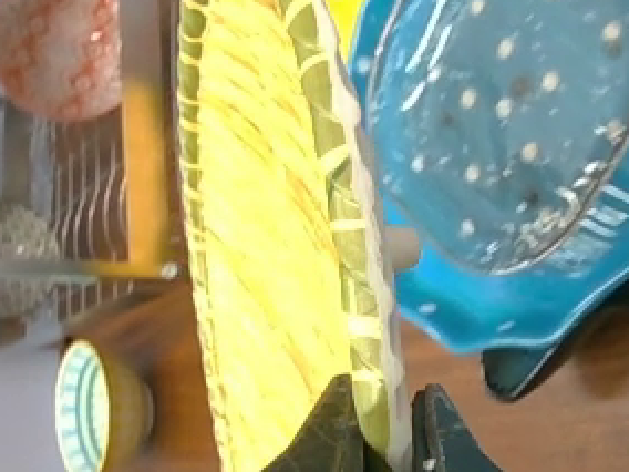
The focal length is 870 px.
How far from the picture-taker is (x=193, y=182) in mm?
253

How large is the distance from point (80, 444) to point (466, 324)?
19.98 inches

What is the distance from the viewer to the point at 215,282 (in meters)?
0.249

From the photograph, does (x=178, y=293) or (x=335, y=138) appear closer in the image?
(x=335, y=138)

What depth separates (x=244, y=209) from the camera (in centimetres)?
22.4

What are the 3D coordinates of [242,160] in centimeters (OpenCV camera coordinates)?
(-1.7, -1.8, 22.1)

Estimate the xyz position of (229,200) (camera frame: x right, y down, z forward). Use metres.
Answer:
(-0.022, -0.009, 0.234)

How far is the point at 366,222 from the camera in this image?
112 mm

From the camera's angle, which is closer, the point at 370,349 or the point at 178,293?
the point at 370,349

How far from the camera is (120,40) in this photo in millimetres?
644

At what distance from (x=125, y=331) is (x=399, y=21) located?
1.635 feet

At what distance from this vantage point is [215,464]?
66.4 centimetres

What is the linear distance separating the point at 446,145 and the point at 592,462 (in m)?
0.156

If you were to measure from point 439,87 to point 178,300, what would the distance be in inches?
15.41

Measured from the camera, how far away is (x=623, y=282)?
29.2cm

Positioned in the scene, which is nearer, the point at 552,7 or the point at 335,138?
the point at 335,138

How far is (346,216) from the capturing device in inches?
4.52

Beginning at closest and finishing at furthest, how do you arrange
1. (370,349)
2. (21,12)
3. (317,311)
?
(370,349)
(317,311)
(21,12)

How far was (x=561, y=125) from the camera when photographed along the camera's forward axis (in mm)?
334

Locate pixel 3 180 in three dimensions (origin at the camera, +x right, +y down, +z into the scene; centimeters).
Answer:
(-32.0, -5.6, 94.2)

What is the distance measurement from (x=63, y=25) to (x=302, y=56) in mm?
652

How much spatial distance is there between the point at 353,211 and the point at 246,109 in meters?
0.105

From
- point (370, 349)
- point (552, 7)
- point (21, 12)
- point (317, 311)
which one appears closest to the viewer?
point (370, 349)
